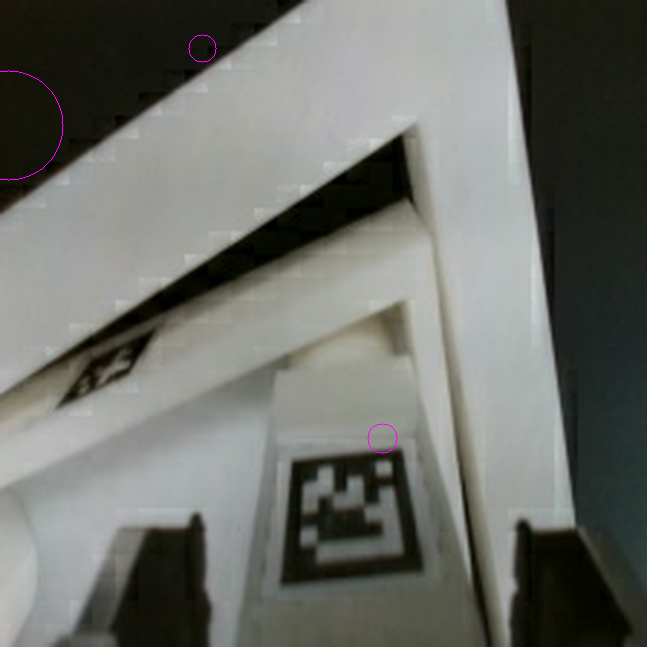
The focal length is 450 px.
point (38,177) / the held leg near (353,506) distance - 10.0 centimeters
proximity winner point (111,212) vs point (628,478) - Point (111,212)
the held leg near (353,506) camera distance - 8.2 centimeters
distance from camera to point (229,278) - 12.6 centimeters
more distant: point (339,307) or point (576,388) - Point (576,388)
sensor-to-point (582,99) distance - 12.1 centimeters
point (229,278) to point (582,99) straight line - 9.8 centimeters
